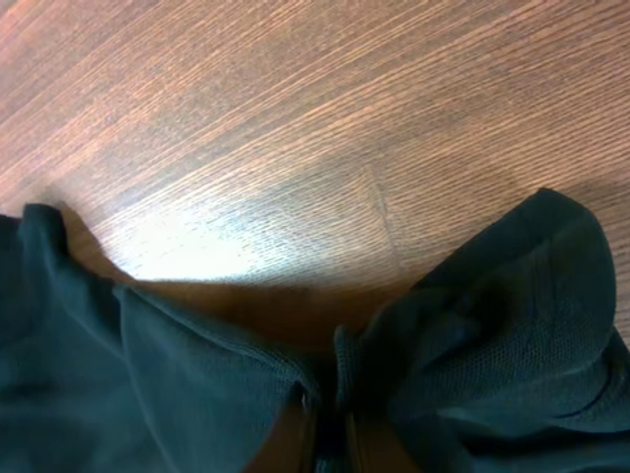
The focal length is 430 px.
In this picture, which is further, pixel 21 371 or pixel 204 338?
pixel 21 371

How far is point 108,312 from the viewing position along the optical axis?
12.23 inches

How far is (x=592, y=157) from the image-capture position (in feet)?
0.60

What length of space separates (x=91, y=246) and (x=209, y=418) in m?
0.17

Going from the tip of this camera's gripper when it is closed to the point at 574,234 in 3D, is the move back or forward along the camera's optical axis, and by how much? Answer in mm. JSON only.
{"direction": "forward", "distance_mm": 67}

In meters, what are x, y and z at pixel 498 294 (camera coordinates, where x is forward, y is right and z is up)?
(0.163, 0.072, -0.023)

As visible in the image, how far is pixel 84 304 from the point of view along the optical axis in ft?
1.04

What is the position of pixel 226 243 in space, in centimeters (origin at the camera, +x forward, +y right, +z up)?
(27.6, -5.6, -0.5)

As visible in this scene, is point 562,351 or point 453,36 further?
point 453,36

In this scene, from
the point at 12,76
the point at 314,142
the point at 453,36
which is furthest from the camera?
the point at 12,76

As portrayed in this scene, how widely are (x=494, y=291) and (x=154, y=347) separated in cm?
21.0

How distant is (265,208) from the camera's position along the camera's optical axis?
10.34 inches

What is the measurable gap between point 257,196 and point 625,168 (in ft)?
0.63

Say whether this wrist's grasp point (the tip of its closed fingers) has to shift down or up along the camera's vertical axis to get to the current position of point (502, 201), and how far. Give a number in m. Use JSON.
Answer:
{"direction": "up", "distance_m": 0.051}

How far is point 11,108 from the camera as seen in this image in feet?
1.29

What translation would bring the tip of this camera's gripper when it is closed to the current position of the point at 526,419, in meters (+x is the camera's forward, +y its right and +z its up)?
(0.078, 0.084, -0.042)

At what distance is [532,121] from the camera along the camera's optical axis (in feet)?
0.64

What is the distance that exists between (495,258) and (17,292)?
36.3 centimetres

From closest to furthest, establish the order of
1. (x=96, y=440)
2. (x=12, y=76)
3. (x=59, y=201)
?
1. (x=96, y=440)
2. (x=59, y=201)
3. (x=12, y=76)

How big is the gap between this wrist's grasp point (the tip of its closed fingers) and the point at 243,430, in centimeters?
16.6

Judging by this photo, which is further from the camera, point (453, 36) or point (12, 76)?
point (12, 76)

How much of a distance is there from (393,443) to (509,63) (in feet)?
0.65

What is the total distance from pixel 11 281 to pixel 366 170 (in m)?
0.31

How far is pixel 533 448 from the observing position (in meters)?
0.18

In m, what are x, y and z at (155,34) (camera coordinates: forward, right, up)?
(0.311, -0.114, 0.145)

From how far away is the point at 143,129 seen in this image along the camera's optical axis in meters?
0.31

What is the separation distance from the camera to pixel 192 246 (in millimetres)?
289
